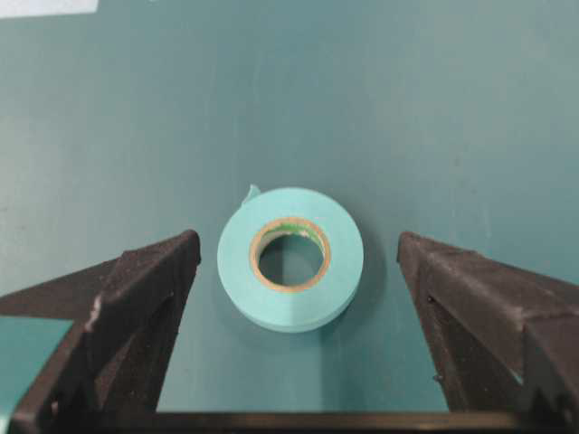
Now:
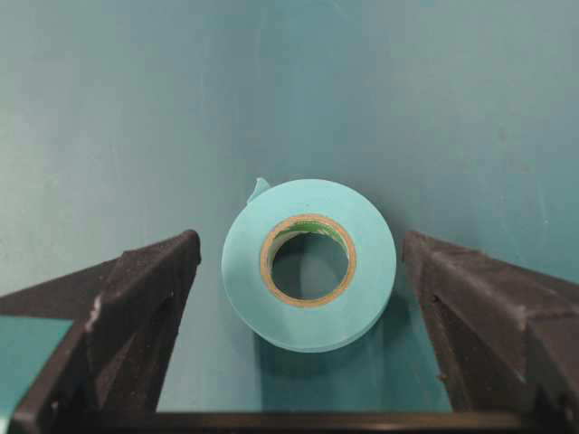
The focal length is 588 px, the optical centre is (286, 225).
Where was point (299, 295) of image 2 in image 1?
[282, 282]
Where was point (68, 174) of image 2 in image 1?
[86, 173]
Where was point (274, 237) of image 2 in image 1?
[263, 235]
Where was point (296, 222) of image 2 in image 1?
[281, 224]
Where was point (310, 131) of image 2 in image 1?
[297, 148]
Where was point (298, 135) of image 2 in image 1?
[287, 151]
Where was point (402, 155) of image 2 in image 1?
[372, 172]
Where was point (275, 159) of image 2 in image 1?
[266, 170]
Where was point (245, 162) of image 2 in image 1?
[240, 171]
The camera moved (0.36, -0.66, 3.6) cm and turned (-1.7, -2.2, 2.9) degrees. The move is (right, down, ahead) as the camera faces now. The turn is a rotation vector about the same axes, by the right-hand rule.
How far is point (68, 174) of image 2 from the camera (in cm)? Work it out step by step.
In image 1: (86, 173)
Lens distortion: small
Without the rotation = (86, 173) rotated by (1.7, 2.2, -2.9) degrees = (108, 166)
Parallax in x = 108 - 68 = 40 px
Pixels from centre = 108 - 286 = -178 px
Depth = (focal length × move right - pixels from centre × move ahead) / parallax = (588 × 0.36 - (-178) × 3.6) / 40 = (211.68 - (-640.8)) / 40 = 852.48 / 40 = 21.3 cm
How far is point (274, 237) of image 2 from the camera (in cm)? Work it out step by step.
In image 1: (263, 235)
Lens distortion: small
Without the rotation = (263, 235) rotated by (1.7, 2.2, -2.9) degrees = (286, 218)
Parallax in y = 218 - 237 = -19 px
Pixels from centre = 218 - 225 = -7 px
Depth = (focal length × move down - pixels from centre × move ahead) / parallax = (588 × (-0.66) - (-7) × 3.6) / (-19) = (-388.08 - (-25.2)) / (-19) = -362.88 / (-19) = 19.1 cm
